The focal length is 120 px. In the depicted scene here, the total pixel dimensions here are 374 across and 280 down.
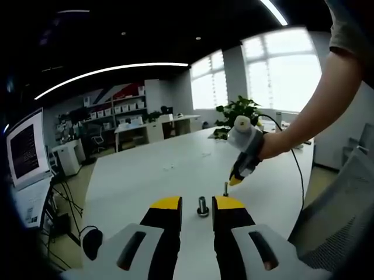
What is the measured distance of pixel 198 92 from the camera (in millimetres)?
4329

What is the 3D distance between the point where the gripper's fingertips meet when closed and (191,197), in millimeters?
315

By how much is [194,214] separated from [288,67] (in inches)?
110.69

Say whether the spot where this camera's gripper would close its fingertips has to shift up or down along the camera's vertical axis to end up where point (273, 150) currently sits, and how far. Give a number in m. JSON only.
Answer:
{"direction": "up", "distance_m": 0.032}

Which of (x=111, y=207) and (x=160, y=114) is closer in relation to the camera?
(x=111, y=207)

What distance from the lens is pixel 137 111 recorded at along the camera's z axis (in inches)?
196.74

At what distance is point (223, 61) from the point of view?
291.6 centimetres

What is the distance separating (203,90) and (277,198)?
4301 mm

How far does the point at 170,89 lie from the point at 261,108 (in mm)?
4764

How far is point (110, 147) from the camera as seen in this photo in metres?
3.920

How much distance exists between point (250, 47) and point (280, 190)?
3.204 metres

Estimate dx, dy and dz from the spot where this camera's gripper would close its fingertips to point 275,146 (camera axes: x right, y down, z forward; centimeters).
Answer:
(18.5, -4.1, 11.4)

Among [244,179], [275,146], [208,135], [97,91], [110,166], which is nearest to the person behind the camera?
[275,146]

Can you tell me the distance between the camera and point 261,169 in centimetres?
51.6

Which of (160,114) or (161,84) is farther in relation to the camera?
(161,84)

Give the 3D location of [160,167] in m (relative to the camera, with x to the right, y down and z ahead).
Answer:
(-0.186, 0.136, 0.645)

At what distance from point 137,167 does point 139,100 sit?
5327 millimetres

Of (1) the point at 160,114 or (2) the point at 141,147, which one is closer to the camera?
(2) the point at 141,147

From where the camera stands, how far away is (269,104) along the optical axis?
7.418 ft

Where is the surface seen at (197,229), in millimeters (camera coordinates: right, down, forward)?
(7, 230, 272)

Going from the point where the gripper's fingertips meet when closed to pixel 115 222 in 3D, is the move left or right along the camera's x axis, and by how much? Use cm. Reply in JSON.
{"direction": "left", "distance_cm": 25.1}

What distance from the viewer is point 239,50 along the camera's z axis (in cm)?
233.6

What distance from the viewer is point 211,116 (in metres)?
3.974

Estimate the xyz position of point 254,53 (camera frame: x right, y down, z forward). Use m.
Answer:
(1.396, -2.092, 2.105)

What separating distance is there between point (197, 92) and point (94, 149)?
15.073 ft

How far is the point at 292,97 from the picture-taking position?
1.730m

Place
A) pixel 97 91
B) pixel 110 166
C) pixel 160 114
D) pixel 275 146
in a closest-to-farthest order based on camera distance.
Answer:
pixel 275 146, pixel 110 166, pixel 160 114, pixel 97 91
